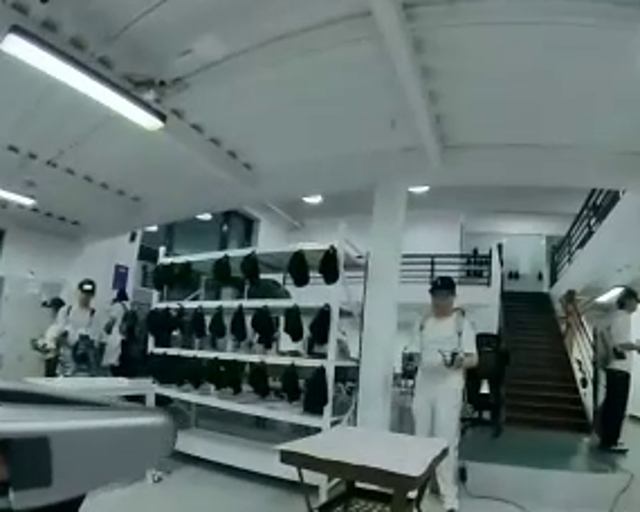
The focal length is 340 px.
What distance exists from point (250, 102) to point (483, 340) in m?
2.96

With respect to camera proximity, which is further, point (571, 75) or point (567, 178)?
point (567, 178)

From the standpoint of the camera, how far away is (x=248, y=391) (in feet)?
8.24

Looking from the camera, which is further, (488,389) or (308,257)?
(488,389)

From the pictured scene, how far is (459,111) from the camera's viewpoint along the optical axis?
230.7 centimetres

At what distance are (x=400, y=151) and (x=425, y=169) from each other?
28.8 cm

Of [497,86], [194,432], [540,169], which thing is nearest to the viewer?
[497,86]

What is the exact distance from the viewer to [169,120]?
277.7 cm

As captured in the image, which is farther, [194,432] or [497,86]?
[194,432]

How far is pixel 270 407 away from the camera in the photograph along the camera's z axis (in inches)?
88.86

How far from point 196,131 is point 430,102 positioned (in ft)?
6.25

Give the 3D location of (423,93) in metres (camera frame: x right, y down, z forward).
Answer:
(0.606, -1.064, 2.118)

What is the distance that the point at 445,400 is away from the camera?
2.02 meters

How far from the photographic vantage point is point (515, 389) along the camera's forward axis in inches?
142.77

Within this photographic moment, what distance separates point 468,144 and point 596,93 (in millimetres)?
1050

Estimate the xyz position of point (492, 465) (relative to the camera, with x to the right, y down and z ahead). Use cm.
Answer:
(125.4, 151.4, 193.4)

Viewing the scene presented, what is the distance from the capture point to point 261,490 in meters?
2.04

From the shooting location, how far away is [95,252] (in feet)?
17.72

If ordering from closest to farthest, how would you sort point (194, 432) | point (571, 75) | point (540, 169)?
point (571, 75)
point (540, 169)
point (194, 432)

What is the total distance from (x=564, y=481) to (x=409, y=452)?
1632 mm

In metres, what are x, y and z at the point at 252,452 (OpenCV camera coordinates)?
(-0.571, 1.436, 2.294)

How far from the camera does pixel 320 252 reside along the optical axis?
95.44 inches

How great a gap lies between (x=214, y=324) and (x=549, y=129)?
2887mm
